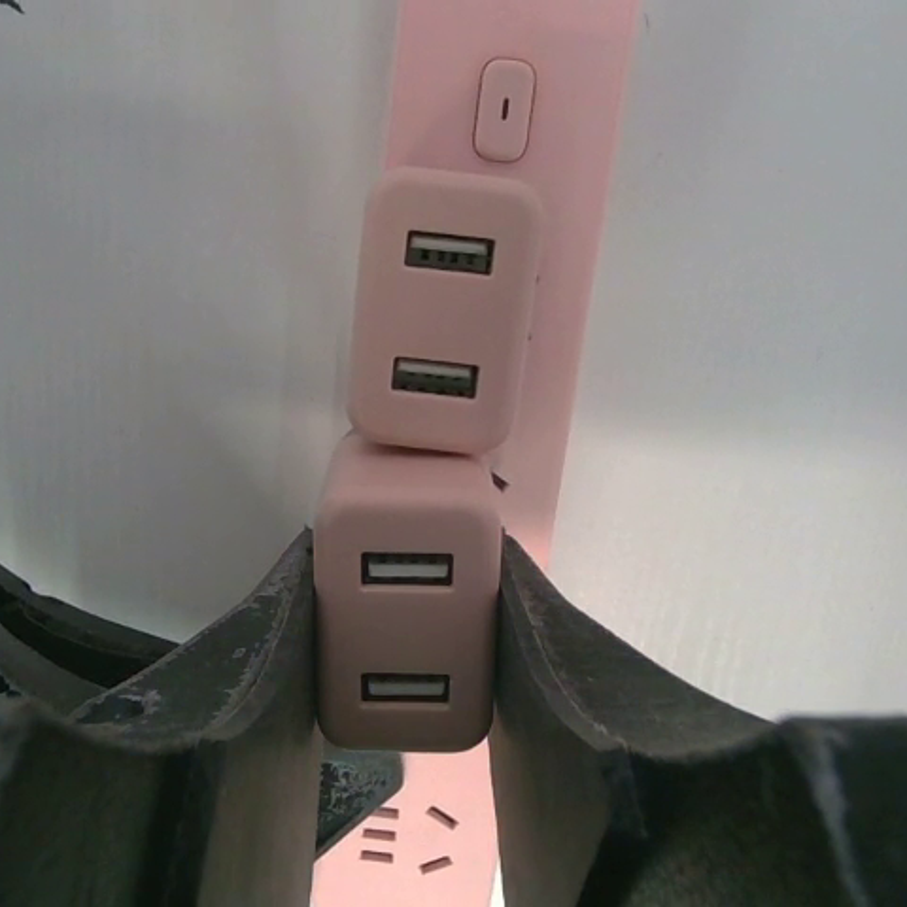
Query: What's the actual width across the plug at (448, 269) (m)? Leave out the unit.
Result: 0.026
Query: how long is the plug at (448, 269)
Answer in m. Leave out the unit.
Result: 0.041
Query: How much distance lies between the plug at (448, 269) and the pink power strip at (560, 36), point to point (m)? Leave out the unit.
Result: 0.056
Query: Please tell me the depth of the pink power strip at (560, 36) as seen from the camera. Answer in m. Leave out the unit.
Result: 0.144
